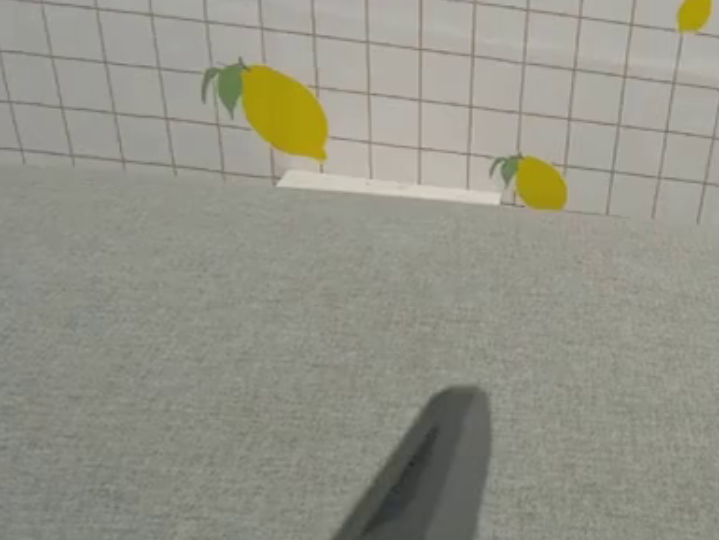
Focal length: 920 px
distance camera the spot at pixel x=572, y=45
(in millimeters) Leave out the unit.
891

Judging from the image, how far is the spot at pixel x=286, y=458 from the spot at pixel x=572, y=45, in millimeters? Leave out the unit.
705

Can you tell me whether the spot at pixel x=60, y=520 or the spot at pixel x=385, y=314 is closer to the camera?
spot at pixel x=60, y=520

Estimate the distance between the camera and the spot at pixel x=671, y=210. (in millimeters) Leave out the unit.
947

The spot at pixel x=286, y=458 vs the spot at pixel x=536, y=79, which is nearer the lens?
spot at pixel x=286, y=458

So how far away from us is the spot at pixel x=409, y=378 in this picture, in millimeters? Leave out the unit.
312

